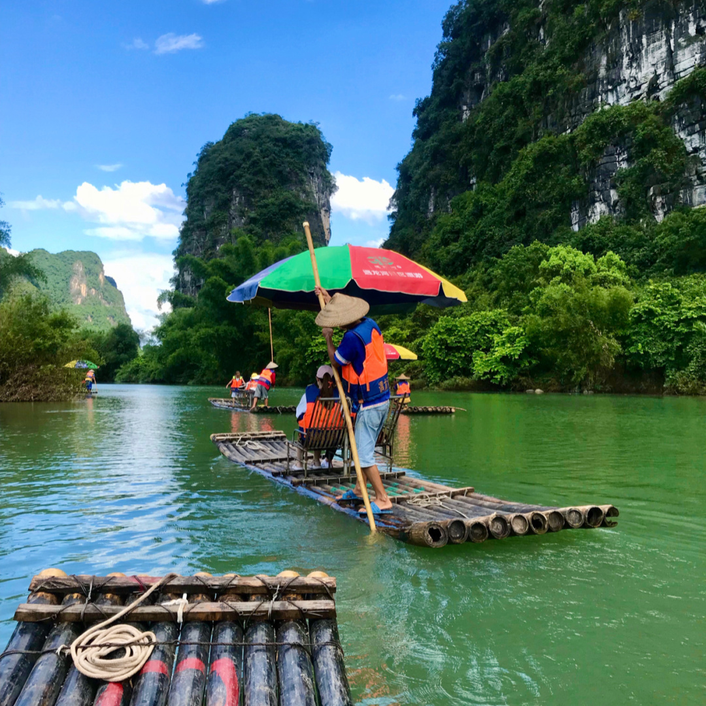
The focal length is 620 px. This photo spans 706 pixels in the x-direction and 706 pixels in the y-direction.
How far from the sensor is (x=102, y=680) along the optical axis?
2305 millimetres

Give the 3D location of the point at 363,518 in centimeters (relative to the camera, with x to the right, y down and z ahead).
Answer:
(9, 144, 541)

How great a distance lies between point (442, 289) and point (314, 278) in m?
1.51

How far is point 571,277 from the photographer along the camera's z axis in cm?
3453

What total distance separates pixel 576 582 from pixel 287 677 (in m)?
2.55

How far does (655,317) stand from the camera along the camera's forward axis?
28297 millimetres

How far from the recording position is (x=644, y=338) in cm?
2839

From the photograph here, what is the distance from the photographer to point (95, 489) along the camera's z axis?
24.4 feet

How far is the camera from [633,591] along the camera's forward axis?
404 centimetres

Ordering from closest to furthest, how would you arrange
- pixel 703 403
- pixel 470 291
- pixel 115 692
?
pixel 115 692
pixel 703 403
pixel 470 291

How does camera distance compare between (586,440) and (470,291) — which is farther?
(470,291)

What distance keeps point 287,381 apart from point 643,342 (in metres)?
22.6

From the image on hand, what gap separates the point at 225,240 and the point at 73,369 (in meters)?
56.3

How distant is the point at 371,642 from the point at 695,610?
1.99m

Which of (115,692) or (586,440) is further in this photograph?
(586,440)

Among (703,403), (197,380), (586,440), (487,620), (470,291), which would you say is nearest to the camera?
(487,620)

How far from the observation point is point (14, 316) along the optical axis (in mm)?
23078

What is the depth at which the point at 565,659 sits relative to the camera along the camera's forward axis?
3.13m

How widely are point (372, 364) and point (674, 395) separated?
83.8 feet

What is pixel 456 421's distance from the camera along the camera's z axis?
16766mm

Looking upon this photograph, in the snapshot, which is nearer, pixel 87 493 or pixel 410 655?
pixel 410 655

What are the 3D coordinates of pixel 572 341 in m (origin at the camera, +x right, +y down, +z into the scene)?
(10.52, -0.55, 29.81)

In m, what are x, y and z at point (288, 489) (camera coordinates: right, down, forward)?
(-0.76, 1.61, 7.31)
